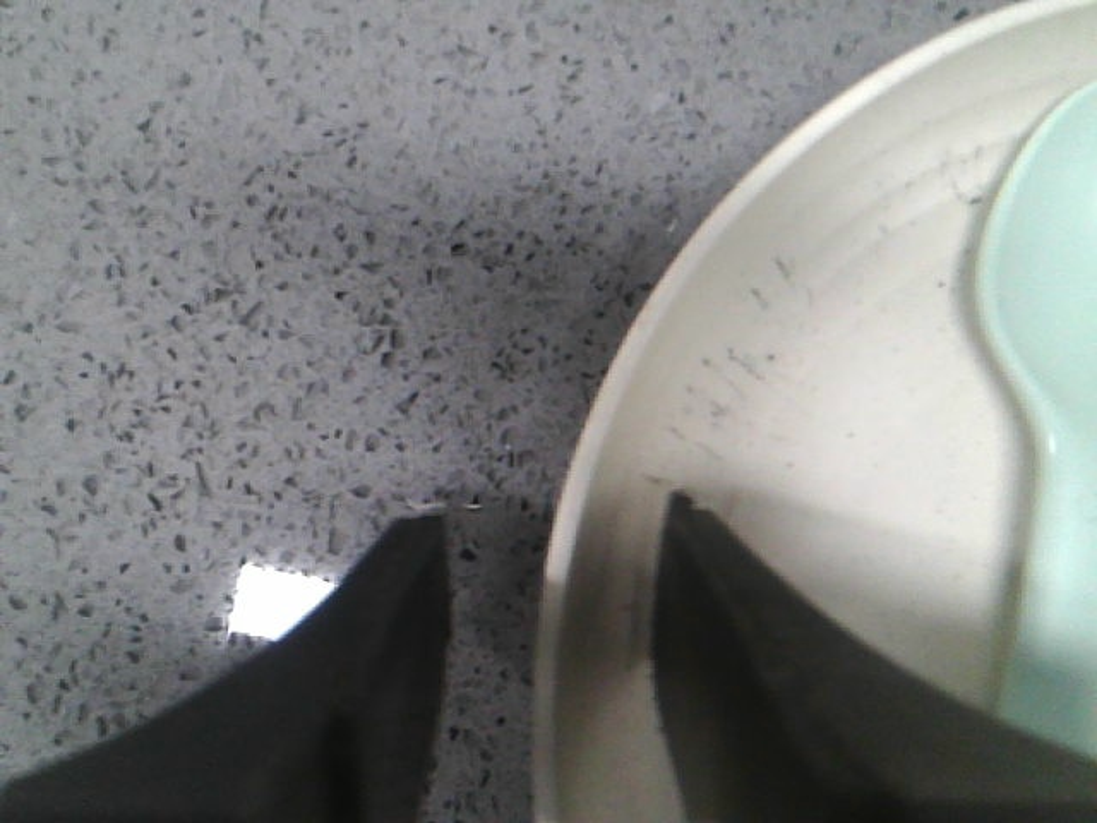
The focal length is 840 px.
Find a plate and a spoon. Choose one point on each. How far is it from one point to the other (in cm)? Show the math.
Plate: at (801, 381), depth: about 13.2 cm
Spoon: at (1037, 252), depth: about 12.8 cm
Gap in the image plane: about 4.0 cm
Depth gap = 13.2 - 12.8 = 0.4 cm
Distance = sqrt(gap in the image plane^2 + depth gap^2) = sqrt(4.0^2 + 0.4^2) = 4.0 cm
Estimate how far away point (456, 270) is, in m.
0.140
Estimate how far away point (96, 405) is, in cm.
13.7
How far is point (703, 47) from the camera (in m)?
0.145
